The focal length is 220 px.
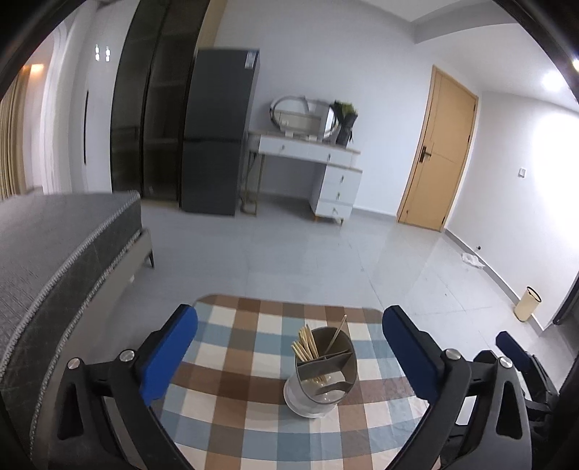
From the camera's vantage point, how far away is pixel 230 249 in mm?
1459

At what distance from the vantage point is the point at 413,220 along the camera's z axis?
2660mm

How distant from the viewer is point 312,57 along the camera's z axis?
159.2 cm

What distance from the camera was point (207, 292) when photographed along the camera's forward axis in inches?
42.58

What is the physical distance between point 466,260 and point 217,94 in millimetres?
3033

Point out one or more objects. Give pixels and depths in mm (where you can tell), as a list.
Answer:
- dark fridge (217, 144): 1523 mm
- checked tablecloth (235, 361): 446 mm
- wooden door (441, 155): 2192 mm
- small bin (528, 303)
- grey bed (54, 253)
- white dresser (320, 158): 1713 mm

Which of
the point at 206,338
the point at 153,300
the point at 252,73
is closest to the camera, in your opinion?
the point at 206,338

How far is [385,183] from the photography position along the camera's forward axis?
7.819ft

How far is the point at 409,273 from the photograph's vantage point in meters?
1.606

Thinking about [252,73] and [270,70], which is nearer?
[252,73]

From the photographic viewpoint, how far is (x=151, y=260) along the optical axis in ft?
3.613

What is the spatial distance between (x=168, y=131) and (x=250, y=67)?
835mm

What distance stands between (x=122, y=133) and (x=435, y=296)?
2935 mm

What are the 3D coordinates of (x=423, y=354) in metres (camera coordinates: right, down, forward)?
(0.052, 0.042, 0.067)

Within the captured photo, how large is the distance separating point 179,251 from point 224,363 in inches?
42.50

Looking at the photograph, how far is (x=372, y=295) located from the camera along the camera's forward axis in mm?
1296

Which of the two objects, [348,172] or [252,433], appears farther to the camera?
[348,172]

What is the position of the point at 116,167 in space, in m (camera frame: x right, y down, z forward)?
(-1.634, -0.746, 1.549)
